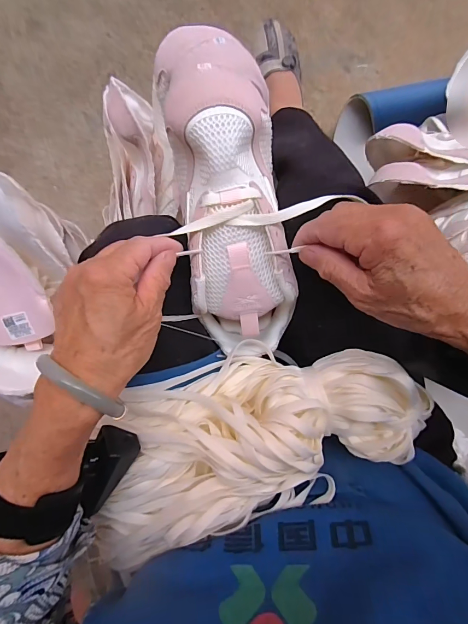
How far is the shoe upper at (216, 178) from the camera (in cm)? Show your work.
Opposite edges: (199, 25), (246, 338)
Actual size ≈ 26.0 cm
Apparent size = √((246 - 199)² + (338 - 25)²) = 317 px
Focal length ≈ 340 px
Depth = focal length × actual size / apparent size = 340 × 26.0 / 317 = 27.9 cm
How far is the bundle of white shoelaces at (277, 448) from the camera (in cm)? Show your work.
Opposite edges: (95, 536), (432, 400)
Actual size ≈ 30.7 cm
Apparent size = √((432 - 95)² + (536 - 400)²) = 363 px
Depth = focal length × actual size / apparent size = 340 × 30.7 / 363 = 28.8 cm
